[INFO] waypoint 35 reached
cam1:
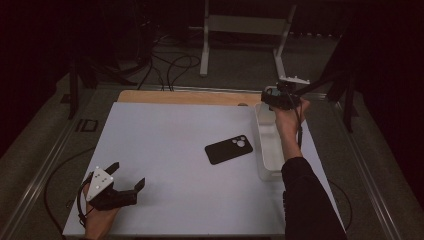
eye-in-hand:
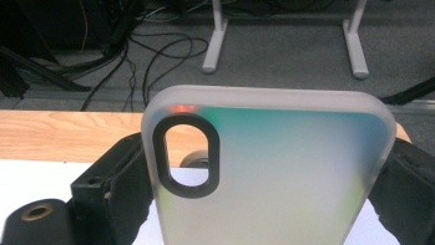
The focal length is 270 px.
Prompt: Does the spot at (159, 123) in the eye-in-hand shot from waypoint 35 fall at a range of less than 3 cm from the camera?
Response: No.

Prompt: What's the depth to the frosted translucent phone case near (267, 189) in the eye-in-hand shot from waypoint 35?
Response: 8.2 cm.

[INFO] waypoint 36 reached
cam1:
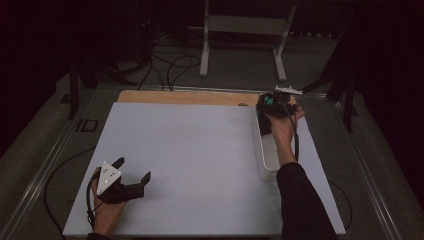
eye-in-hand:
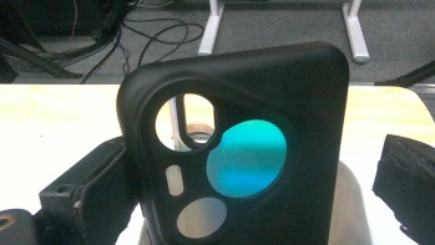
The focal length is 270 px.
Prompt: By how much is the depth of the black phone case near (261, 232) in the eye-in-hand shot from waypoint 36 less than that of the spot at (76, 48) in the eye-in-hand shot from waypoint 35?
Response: 150.3 cm.

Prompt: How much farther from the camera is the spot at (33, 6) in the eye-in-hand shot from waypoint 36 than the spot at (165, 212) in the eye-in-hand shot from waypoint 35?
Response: 115.0 cm.

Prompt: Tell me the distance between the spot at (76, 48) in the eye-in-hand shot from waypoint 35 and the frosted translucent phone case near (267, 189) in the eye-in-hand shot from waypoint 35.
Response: 177.5 cm.

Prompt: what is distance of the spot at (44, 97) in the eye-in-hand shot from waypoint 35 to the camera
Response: 139.2 cm.

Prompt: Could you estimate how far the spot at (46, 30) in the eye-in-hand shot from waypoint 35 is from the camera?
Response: 131.5 cm.

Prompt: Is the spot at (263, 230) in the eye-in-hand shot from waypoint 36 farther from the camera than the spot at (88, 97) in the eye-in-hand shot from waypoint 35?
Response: No.

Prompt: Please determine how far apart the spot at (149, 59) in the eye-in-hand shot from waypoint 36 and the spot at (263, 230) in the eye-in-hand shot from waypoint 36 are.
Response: 140.7 cm.

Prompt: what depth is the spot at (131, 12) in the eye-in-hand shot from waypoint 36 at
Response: 169.4 cm.

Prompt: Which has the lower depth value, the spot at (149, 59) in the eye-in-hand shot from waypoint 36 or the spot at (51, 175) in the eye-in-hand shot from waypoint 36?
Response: The spot at (51, 175) in the eye-in-hand shot from waypoint 36.

